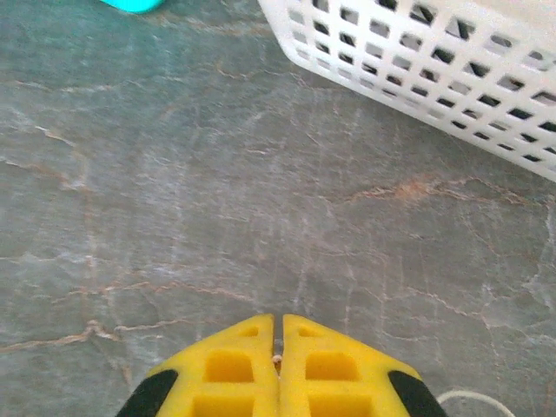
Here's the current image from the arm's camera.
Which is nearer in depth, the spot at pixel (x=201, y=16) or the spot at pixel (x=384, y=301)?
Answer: the spot at pixel (x=384, y=301)
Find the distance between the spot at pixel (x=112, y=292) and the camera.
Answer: 14.6 cm
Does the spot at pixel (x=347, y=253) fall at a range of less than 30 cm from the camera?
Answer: yes
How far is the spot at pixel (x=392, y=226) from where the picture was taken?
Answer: 15.1 cm
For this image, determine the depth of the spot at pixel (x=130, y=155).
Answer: 16.3 cm
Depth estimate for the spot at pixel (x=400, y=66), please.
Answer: 11.9 cm
